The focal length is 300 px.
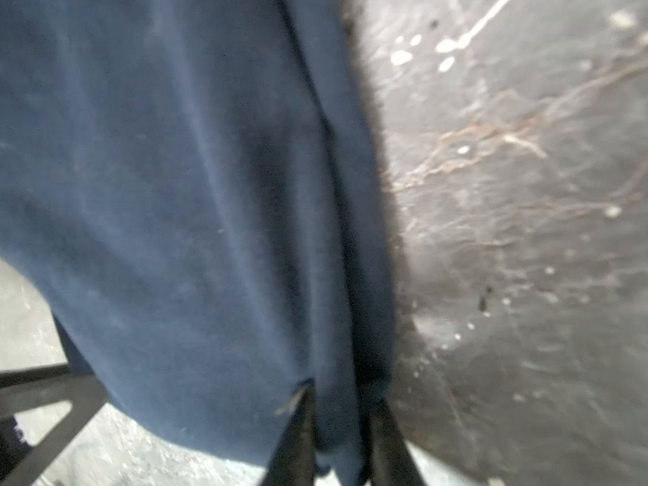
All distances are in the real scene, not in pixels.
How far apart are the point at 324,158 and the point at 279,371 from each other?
6.7cm

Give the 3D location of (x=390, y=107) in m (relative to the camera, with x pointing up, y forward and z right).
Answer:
(0.032, 0.073, 0.017)

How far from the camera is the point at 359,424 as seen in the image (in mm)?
81

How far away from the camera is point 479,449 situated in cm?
8.0

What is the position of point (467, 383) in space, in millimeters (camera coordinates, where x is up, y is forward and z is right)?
(-35, 78, 39)

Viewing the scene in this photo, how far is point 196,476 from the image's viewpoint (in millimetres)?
179

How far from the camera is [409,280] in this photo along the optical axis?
8.1 centimetres

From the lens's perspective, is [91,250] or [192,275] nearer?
[192,275]

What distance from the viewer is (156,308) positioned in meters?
0.113

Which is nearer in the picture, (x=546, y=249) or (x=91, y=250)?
(x=546, y=249)

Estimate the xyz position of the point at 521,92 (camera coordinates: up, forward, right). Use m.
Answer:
(0.029, 0.058, 0.041)

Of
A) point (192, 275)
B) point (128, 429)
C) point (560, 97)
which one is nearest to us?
point (560, 97)

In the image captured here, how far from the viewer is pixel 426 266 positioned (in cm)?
7.7

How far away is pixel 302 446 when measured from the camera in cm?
7.0

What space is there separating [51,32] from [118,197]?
0.053 metres

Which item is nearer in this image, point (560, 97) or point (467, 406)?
point (560, 97)

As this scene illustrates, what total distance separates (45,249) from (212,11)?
0.397ft

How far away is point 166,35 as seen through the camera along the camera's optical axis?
0.081 meters

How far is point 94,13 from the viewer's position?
0.090m

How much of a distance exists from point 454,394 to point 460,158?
59mm

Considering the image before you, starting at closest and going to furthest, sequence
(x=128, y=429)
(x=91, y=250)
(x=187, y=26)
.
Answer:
1. (x=187, y=26)
2. (x=91, y=250)
3. (x=128, y=429)

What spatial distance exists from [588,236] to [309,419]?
0.074 metres

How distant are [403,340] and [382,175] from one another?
4.5 cm
